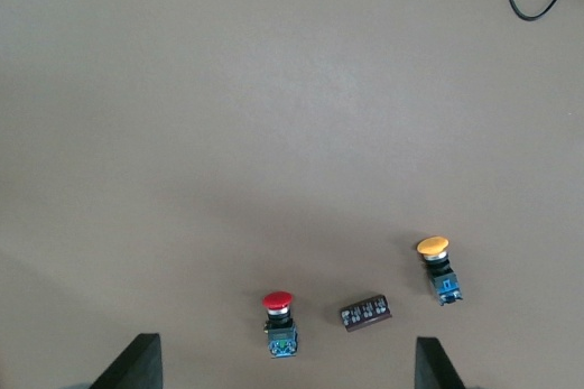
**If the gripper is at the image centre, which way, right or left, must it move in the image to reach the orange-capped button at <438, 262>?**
right

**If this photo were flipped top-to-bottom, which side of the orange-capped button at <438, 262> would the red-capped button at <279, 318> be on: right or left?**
left

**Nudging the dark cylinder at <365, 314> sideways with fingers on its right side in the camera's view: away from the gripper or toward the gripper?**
toward the gripper

